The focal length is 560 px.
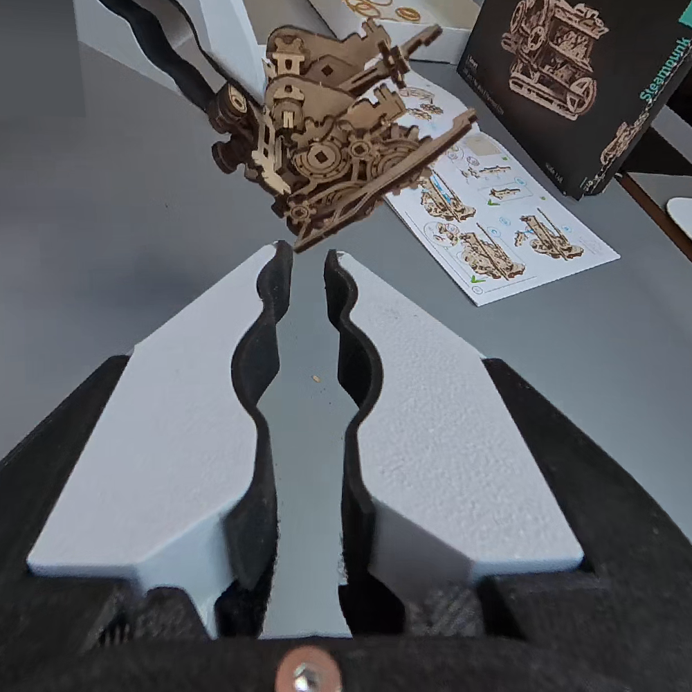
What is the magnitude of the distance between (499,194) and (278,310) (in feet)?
1.05

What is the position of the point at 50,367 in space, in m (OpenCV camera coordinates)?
(-0.124, 0.008, 0.227)

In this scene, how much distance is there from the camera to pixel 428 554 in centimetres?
6.9

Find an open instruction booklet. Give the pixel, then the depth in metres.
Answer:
(501,214), 0.387 metres

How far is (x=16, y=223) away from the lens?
10.50 inches

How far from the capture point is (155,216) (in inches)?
11.65

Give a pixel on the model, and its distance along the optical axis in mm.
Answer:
[329, 134], 179 mm

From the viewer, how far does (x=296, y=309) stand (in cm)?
28.5

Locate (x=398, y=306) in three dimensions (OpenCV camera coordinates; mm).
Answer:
(10, -9, 110)

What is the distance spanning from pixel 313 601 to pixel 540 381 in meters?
0.16

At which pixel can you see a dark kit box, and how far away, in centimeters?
[609, 48], 36.9 centimeters

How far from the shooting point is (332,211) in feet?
0.65

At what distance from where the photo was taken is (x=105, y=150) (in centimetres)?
31.8

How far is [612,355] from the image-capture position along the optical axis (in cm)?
32.8

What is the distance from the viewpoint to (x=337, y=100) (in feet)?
0.58

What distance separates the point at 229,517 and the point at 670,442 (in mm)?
292
